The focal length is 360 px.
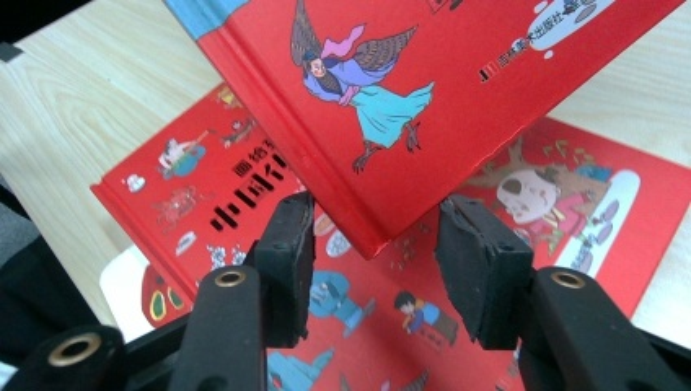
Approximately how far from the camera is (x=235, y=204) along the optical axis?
17.1 cm

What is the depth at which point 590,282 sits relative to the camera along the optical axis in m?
0.064

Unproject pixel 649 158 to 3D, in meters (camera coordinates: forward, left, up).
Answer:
(0.149, -0.129, 0.015)

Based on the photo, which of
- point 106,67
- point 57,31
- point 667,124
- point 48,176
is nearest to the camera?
point 667,124

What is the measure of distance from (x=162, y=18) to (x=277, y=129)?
370mm

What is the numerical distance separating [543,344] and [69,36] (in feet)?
1.641

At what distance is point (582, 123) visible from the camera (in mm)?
199

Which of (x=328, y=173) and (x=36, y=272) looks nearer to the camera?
(x=328, y=173)

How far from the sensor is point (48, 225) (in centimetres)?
22.7

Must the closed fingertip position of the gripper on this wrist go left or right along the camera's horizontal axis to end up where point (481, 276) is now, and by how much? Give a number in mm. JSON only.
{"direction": "right", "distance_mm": 19}

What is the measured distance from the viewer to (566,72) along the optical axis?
0.091 meters

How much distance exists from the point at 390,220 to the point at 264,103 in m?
0.043

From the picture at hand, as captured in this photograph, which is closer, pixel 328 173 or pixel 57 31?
pixel 328 173

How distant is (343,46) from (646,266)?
132 millimetres

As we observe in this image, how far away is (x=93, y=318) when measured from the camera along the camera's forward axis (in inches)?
9.84

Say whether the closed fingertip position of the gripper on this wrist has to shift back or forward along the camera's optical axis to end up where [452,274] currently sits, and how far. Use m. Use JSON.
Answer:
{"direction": "back", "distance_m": 0.026}

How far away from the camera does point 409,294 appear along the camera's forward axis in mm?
136

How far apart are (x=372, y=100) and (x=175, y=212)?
13.1cm

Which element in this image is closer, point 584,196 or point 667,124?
point 584,196

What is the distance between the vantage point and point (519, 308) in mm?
70

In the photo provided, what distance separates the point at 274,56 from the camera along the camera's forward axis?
0.083 metres

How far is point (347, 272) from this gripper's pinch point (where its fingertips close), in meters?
0.042

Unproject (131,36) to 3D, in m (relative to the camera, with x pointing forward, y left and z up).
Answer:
(0.355, 0.215, 0.160)

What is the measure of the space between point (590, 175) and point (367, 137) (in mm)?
117

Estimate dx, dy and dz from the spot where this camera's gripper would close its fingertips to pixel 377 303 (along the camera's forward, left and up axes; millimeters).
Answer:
(23, -4, -35)

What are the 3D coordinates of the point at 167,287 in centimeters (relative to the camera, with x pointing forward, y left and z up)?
(17.2, 8.7, -4.5)

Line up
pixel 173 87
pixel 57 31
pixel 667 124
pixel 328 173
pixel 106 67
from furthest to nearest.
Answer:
pixel 57 31 > pixel 106 67 > pixel 173 87 > pixel 667 124 > pixel 328 173
